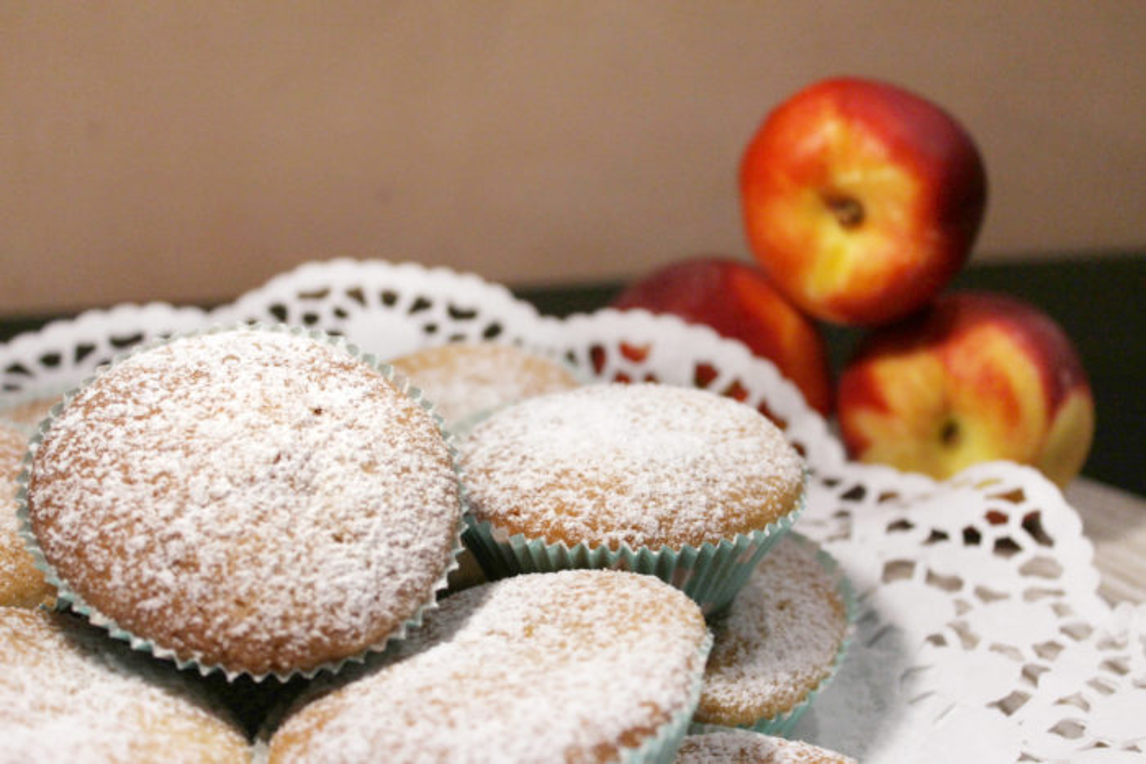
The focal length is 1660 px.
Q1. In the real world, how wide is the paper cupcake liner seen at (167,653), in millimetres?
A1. I'd estimate 73 mm.

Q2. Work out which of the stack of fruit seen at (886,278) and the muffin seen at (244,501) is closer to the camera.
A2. It looks like the muffin is nearer.

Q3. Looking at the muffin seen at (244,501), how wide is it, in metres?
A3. Just about 0.07 m.

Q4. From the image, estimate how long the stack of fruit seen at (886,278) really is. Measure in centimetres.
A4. close to 12 cm

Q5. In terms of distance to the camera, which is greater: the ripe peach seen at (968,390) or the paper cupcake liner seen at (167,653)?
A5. I'd go with the ripe peach.

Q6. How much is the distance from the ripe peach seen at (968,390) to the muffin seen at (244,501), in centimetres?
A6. Around 20 cm.

